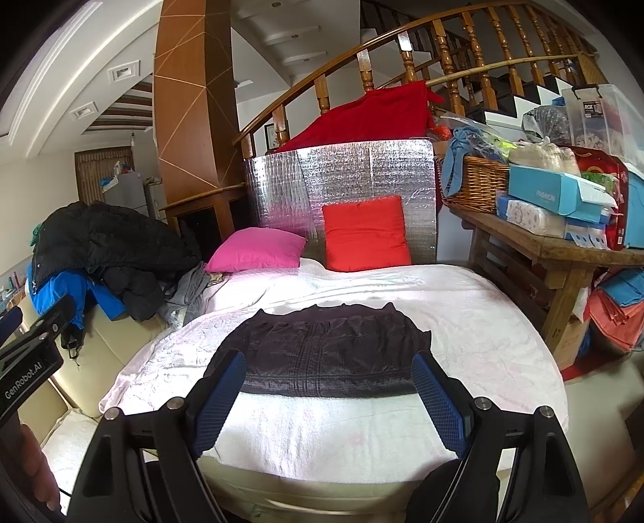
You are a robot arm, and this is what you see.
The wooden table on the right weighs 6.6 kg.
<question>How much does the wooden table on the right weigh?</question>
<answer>6.6 kg</answer>
<question>Give me the range from the camera to the silver panel @ <345, 181>. Answer in mm.</question>
<answer>1188 millimetres</answer>
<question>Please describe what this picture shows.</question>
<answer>A dark garment lies spread out on a pale-covered bed or sofa in a cluttered room, with cushions behind it, a wooden staircase above and black gripper jaws in the foreground.</answer>
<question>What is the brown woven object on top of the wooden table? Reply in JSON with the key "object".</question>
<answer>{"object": "wicker basket"}</answer>
<question>Checking: how far is the black quilted garment @ <322, 354> from the silver panel @ <345, 181> in mm?</question>
<answer>960 millimetres</answer>
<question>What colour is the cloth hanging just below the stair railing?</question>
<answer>The cloth is red.</answer>
